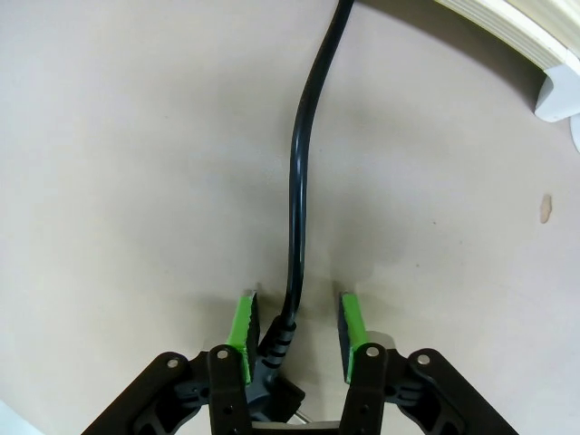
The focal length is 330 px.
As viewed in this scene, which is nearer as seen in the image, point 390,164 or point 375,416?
point 375,416

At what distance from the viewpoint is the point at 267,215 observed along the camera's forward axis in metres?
0.151

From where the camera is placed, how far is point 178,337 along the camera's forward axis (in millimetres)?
169

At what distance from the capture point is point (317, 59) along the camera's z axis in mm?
134

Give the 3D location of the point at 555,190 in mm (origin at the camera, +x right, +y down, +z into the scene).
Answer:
(147, -19, 139)

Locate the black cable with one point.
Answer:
(299,163)

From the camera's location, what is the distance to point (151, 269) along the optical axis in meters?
0.161

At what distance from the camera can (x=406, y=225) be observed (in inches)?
5.84

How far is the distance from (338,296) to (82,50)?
192 mm

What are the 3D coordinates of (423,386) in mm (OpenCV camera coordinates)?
(42, 51, 89)

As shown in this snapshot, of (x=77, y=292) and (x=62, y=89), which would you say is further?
(x=77, y=292)

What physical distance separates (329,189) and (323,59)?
6.0 centimetres

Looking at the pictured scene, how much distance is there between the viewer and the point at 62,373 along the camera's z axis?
0.607ft

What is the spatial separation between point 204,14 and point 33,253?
0.577 ft

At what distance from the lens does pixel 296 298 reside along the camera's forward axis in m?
0.154

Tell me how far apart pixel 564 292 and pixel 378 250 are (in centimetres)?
13.3

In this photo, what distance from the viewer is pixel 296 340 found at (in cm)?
16.4

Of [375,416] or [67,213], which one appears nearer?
[375,416]
